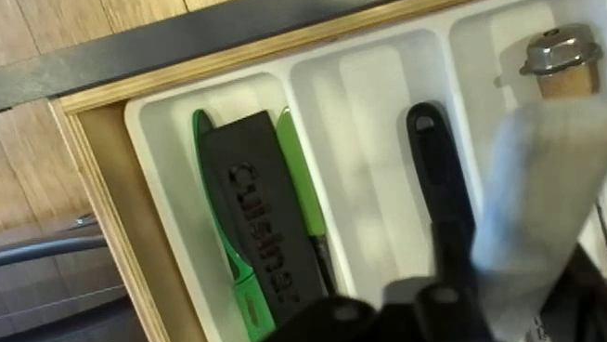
1. The divider located at column 461, row 94 is how far from the camera?
41.8 cm
2. What distance is the yellow-tipped spatula located at column 546, row 199 from the camera at?
12.7 cm
3. Would pixel column 119, row 74 be farther from the viewpoint than pixel column 211, row 335? (yes/no)
no
4. Estimate depth: pixel column 447, row 237.
15.3 cm
5. What's the extra depth of pixel column 64, row 317 beyond pixel column 351, row 199?
41.6 cm
6. Tell me the distance from the camera to pixel column 380, row 203.
44.4 cm
7. Work out how far pixel column 304, row 118 is from the camera's viewpoint.
39.7 cm
8. Give an estimate of the distance between the divider located at column 461, row 94 and pixel column 119, row 74.
20.3 cm
